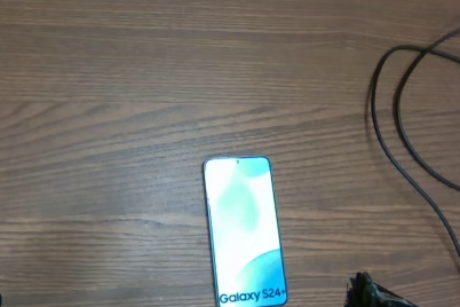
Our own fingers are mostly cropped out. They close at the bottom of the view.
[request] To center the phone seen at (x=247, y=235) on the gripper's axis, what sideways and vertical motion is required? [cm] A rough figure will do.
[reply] 7cm right / 16cm down.
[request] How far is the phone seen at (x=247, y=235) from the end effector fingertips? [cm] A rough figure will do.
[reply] 31cm.
